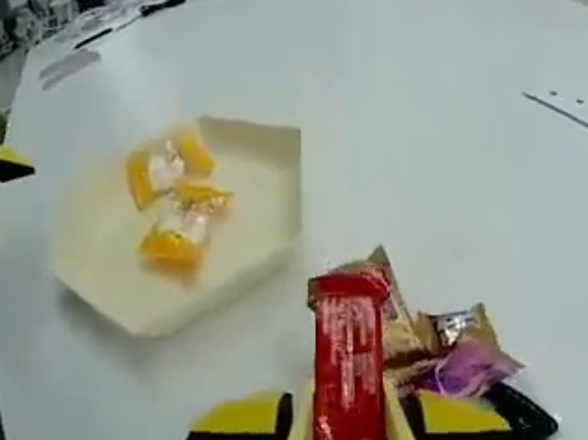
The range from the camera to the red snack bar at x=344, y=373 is 0.129 m.
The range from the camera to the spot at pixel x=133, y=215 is 0.317 m.
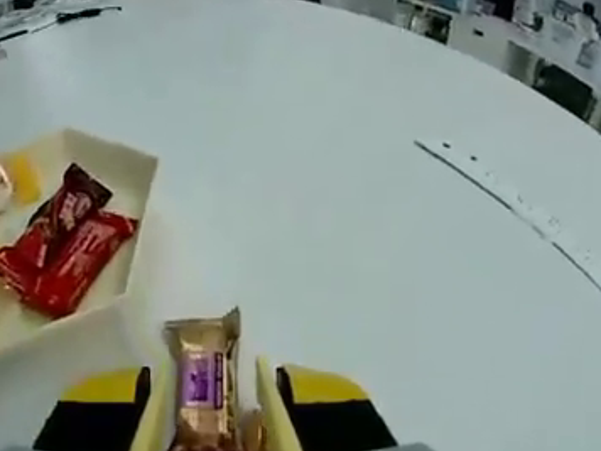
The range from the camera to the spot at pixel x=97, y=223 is 0.194 m.
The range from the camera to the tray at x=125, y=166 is 0.233 m.
